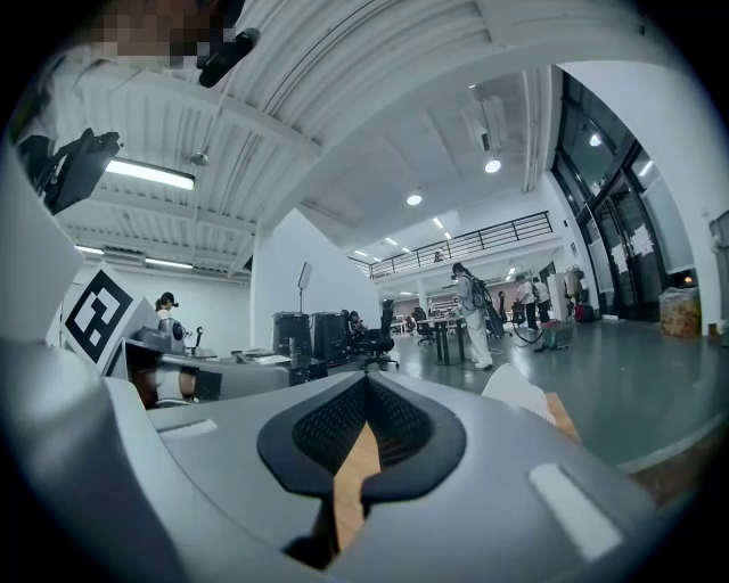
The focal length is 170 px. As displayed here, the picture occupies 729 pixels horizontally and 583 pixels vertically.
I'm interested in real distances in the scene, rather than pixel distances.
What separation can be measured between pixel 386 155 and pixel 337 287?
4.187 meters

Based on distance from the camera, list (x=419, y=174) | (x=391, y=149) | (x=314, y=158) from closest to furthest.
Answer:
(x=314, y=158) < (x=391, y=149) < (x=419, y=174)

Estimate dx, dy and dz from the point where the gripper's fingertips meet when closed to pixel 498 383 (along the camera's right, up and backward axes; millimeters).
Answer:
(451, -269, -343)

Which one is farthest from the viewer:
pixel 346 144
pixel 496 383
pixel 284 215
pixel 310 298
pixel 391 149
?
pixel 391 149

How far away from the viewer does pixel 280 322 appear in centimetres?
238.3

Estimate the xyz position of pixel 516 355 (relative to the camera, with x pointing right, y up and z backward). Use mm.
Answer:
(2296, -1044, -2027)

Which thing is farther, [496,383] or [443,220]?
[443,220]

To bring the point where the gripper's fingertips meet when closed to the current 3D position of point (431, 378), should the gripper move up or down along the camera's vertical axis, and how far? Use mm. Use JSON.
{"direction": "down", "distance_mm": 1116}

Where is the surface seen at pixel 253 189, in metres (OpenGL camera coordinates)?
(-1.483, 1.288, -1.824)

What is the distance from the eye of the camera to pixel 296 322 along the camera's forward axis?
2512mm

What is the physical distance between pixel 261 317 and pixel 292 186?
5.601 feet

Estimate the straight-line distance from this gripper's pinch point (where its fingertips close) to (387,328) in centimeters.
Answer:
265.7

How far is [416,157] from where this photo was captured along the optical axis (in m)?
4.369

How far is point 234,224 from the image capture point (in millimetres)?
2283

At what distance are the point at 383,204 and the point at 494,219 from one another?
414.7 cm

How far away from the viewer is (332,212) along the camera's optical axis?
6762 mm

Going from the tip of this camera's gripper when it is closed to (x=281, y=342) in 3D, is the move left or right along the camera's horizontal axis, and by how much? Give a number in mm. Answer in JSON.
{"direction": "left", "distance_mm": 1238}

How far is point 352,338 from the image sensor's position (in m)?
3.342

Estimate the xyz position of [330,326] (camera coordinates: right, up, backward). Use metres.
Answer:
(-0.661, -0.711, -3.083)

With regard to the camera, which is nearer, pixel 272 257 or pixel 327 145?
pixel 327 145

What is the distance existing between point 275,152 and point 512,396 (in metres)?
2.453

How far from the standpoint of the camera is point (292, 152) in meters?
1.327

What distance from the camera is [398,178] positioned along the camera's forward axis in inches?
203.55

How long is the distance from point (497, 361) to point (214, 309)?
6.396 metres

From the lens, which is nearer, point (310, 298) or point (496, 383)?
point (496, 383)

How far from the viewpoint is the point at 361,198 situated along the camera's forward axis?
6.073 meters

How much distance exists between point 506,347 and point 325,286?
12.812 feet
